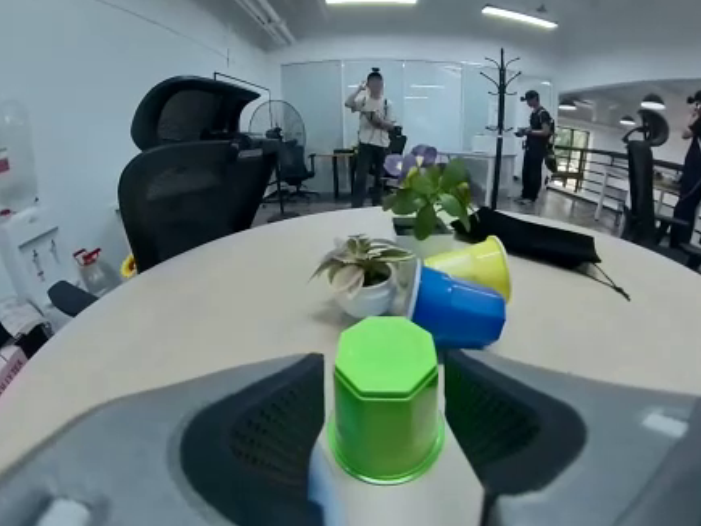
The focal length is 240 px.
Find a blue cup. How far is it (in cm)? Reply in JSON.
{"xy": [463, 315], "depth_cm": 17.1}
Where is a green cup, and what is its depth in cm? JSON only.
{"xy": [384, 429], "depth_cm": 8.8}
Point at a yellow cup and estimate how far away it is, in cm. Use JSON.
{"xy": [481, 263], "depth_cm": 21.7}
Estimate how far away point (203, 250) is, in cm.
38.2
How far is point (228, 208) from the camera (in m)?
0.553
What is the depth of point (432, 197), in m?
0.246
